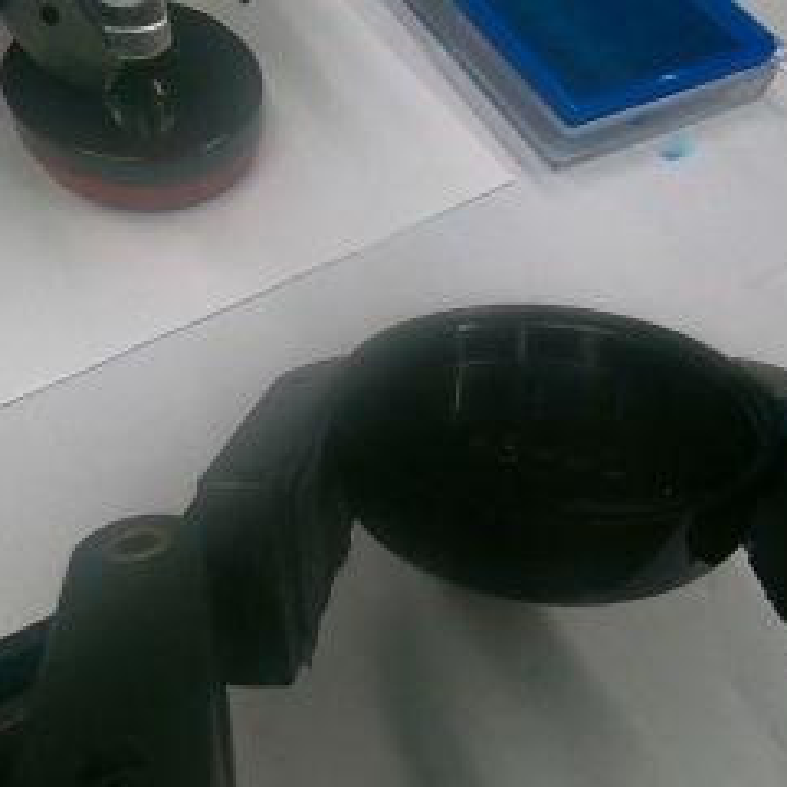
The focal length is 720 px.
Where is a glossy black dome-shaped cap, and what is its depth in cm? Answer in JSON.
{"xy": [595, 526], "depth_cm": 7.1}
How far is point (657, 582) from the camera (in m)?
0.077
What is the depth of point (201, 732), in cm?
4.8
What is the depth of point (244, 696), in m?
0.115
